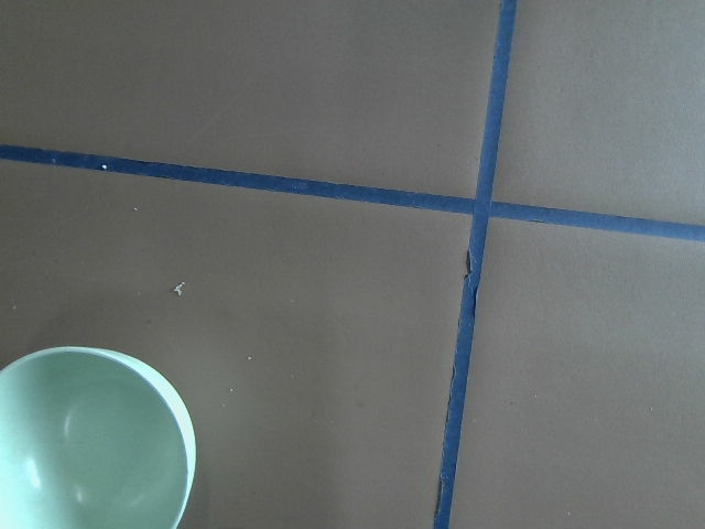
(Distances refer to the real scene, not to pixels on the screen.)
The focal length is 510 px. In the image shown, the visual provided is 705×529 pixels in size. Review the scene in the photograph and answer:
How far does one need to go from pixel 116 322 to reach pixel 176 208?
8.6 centimetres

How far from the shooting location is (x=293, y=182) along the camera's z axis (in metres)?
0.333

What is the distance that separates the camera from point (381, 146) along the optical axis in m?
0.330

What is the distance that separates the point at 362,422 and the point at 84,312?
20.0cm

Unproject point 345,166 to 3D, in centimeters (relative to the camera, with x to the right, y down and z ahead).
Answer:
(-0.6, -6.2, 33.2)

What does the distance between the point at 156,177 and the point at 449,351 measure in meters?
0.224

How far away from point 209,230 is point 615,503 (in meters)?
0.317

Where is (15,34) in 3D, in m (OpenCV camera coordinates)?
(-0.227, -0.154, 0.340)

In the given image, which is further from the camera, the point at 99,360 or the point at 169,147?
the point at 169,147

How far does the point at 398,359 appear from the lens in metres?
0.332

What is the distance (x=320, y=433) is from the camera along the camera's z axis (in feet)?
1.100

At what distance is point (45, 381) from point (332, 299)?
0.596ft

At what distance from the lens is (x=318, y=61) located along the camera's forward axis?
1.086 ft

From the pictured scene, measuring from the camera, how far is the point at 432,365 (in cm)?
33.1

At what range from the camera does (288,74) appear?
1.089ft

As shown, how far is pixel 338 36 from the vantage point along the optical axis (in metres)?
0.330

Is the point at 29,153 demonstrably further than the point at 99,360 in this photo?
Yes

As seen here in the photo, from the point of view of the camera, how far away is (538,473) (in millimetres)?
330

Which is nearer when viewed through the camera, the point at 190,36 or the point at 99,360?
the point at 99,360

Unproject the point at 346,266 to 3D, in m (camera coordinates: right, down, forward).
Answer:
(-0.005, 0.002, 0.333)

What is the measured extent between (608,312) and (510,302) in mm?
62
